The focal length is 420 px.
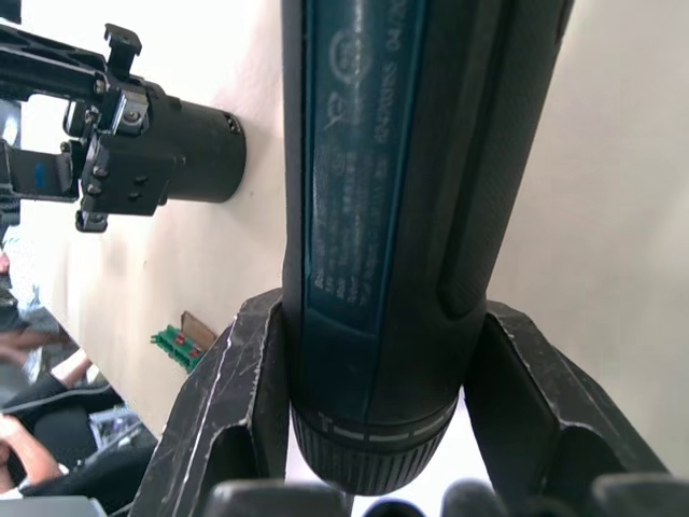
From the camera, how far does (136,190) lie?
0.595ft

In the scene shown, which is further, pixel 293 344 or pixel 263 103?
pixel 263 103

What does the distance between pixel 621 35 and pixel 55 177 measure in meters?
0.22

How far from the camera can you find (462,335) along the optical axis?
6.7 cm

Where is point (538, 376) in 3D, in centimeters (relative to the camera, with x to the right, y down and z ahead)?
(2.9, 1.8, 6.4)

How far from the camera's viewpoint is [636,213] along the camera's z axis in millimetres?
91

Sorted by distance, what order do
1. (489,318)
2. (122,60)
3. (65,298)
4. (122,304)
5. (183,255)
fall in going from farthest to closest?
(65,298) > (122,304) > (183,255) > (122,60) > (489,318)

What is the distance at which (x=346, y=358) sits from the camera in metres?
0.07

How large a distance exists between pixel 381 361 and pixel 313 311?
0.51 inches

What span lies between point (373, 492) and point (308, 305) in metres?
0.04

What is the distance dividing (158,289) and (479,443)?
9.16 inches

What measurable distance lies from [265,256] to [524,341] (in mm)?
132

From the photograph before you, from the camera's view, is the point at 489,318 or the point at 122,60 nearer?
the point at 489,318

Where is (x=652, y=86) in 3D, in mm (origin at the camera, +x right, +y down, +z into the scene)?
(64, -35, 88)

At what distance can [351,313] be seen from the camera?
6.3cm

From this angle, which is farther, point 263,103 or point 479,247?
point 263,103

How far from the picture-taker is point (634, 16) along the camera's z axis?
0.294 ft

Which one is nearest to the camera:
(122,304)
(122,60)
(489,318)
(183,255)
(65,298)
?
(489,318)

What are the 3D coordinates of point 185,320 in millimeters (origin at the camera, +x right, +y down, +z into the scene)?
(-87, 35, 228)

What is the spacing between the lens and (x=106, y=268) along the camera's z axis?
33.6 cm

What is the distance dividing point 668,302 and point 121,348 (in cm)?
33.0

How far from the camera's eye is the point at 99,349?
1.144ft

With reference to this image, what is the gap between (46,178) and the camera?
0.20 m
